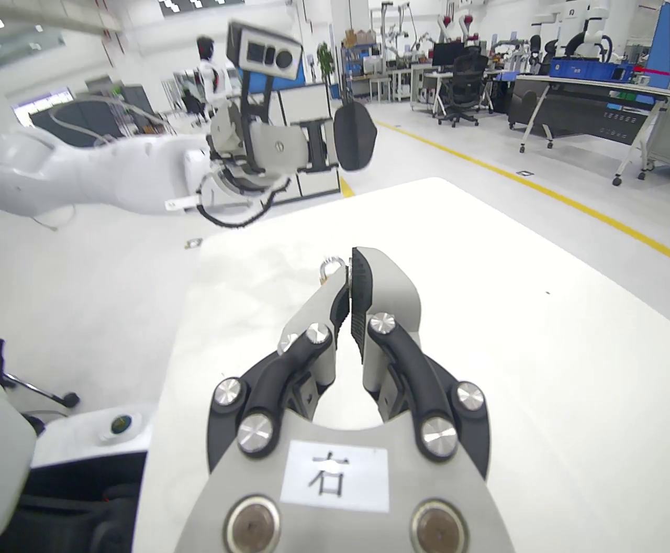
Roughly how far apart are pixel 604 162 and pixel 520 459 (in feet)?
11.029

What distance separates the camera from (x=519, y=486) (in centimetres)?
17.7

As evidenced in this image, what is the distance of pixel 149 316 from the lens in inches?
58.52

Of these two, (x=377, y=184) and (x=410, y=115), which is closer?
(x=377, y=184)

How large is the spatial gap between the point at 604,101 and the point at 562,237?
1558 millimetres

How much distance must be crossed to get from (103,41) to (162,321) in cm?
618.6

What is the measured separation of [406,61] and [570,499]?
6722 mm

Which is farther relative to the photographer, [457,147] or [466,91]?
[466,91]

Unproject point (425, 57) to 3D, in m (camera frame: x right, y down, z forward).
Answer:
(1.764, -4.088, 4.862)

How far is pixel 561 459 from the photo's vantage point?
0.184 meters

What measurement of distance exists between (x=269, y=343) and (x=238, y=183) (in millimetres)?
204

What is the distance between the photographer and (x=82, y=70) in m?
4.008

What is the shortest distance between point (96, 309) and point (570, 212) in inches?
133.05

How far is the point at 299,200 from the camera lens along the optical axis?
2.480 meters

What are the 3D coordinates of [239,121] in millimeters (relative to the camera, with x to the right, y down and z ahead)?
(-85, -120, 212)

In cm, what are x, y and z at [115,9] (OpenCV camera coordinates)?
(-414.8, -466.9, 399.1)

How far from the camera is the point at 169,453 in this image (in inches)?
9.42

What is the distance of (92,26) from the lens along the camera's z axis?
12.410 feet

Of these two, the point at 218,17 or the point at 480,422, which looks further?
the point at 218,17

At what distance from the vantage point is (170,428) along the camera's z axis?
0.853ft

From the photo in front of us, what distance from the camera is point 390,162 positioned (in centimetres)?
310.6

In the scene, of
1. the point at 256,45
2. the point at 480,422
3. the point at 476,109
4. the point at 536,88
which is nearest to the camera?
the point at 480,422

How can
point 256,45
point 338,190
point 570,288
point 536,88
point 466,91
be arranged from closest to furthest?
point 256,45, point 570,288, point 338,190, point 536,88, point 466,91
